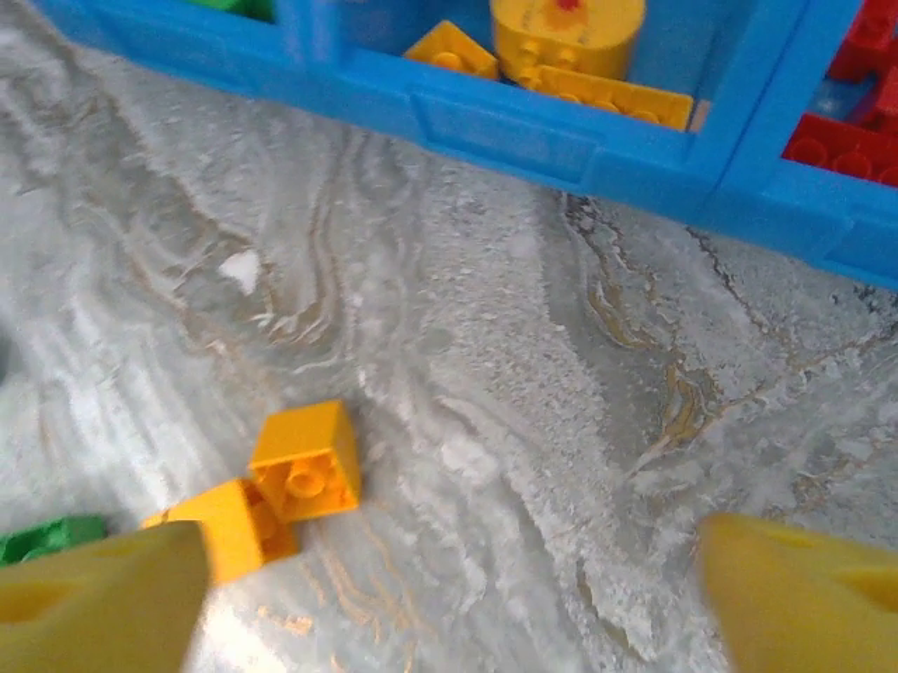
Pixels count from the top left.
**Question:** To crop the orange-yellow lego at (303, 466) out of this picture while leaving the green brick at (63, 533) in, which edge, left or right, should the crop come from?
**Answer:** Right

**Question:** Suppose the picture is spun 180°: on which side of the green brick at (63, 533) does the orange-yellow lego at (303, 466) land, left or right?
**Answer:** Left

